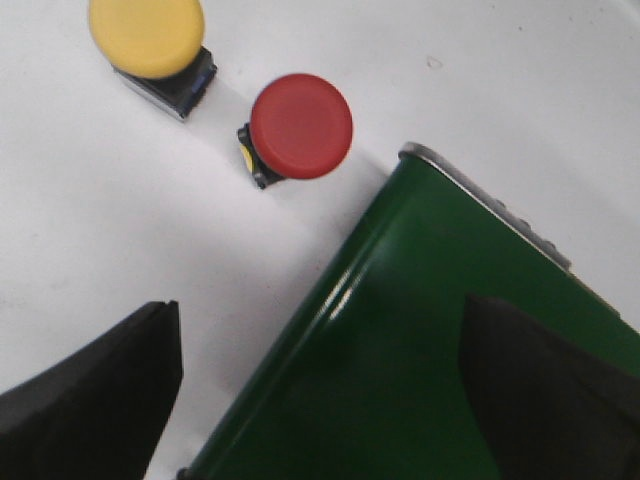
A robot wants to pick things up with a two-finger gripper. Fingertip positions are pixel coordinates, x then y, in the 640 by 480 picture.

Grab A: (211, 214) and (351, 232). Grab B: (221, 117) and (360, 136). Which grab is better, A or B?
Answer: B

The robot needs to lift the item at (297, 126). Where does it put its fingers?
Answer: [[231, 93], [347, 185]]

